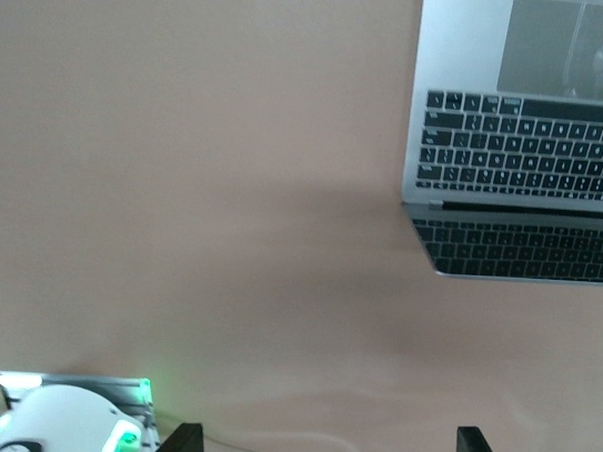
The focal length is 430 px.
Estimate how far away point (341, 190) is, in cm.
47.7
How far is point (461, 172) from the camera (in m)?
0.469
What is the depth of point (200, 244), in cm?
49.8
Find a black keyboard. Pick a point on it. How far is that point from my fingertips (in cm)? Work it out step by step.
Where the fingertips would meet: at (331, 434), depth ≈ 16.4 cm
Black keyboard: at (494, 144), depth ≈ 45.7 cm
Forward = object depth - fingertip depth = 45.7 - 16.4 = 29.3 cm
Right of the fingertips ≈ 15.5 cm
Down from the fingertips ≈ -19.7 cm
Distance = sqrt(forward^2 + right^2 + down^2) = sqrt(29.3^2 + 15.5^2 + (-19.7)^2) = 38.6 cm
